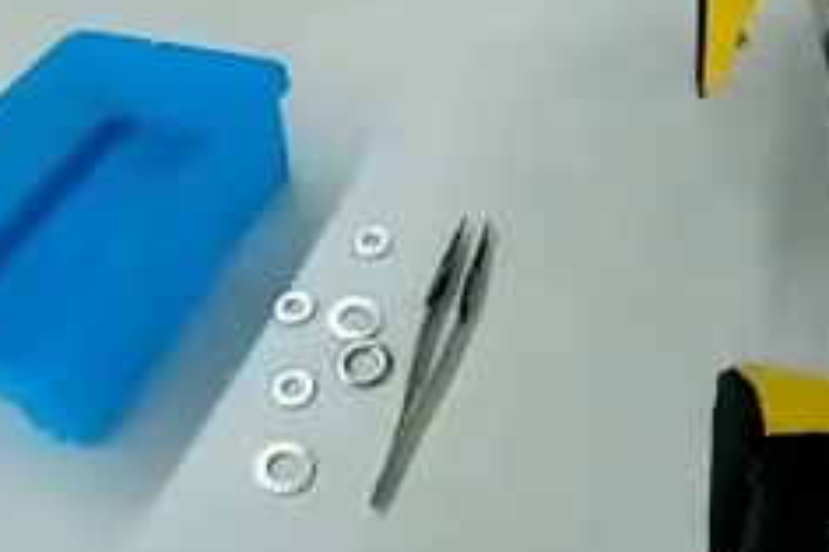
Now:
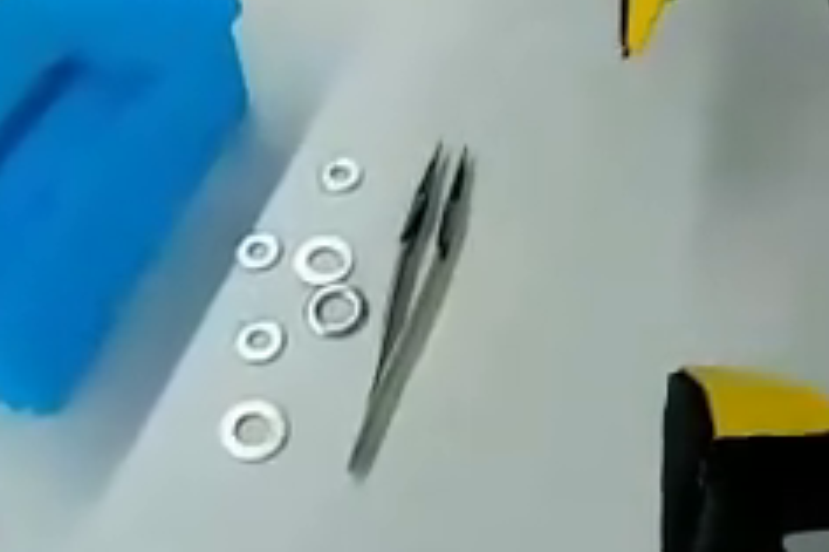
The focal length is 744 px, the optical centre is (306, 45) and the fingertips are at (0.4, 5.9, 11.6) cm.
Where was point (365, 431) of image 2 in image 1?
[387, 471]
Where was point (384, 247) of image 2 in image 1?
[410, 309]
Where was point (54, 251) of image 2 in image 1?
[112, 296]
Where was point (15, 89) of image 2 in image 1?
[66, 144]
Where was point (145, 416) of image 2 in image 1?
[184, 451]
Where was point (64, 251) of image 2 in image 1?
[121, 297]
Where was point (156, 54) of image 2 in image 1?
[204, 121]
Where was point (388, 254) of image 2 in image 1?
[413, 316]
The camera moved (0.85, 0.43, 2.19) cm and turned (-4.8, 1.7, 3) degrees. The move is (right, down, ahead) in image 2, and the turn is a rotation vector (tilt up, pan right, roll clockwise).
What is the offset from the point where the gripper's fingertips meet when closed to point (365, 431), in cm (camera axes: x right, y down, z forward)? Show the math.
Match in image 1: (387, 471)
Lens distortion: too large to triangulate
Depth by eye ≈ 18.6 cm
Right of the camera ≈ 1.6 cm
Down from the camera ≈ 10.7 cm
From the fingertips = (right, down, depth) − fingertips = (1.6, 10.7, 18.6) − (0.4, 5.9, 11.6) = (1.2, 4.8, 7.0) cm
Between the fingers? no
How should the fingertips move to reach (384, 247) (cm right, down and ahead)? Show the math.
Match in image 1: (410, 309)
Lens distortion: too large to triangulate
Depth by eye ≈ 23.6 cm
Right of the camera ≈ 2.5 cm
Down from the camera ≈ 6.6 cm
From the fingertips = (right, down, depth) − fingertips = (2.5, 6.6, 23.6) − (0.4, 5.9, 11.6) = (2.1, 0.7, 12.0) cm
Between the fingers? no
